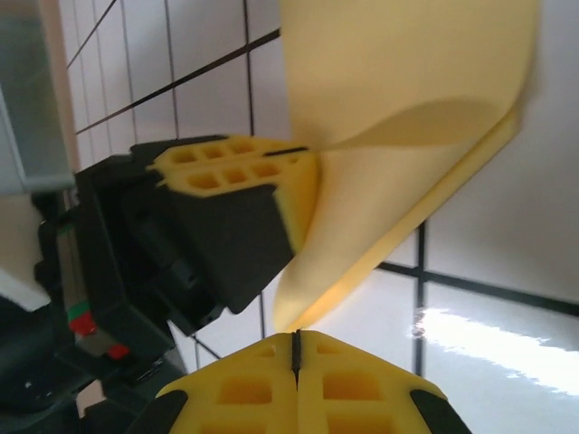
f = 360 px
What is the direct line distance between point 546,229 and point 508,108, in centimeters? 3.4 centimeters
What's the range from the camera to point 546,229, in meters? 0.094 meters
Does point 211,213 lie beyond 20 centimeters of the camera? Nope
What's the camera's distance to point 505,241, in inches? 4.0 inches
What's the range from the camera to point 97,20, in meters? 0.392 meters
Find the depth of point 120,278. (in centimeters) 9.0 centimeters
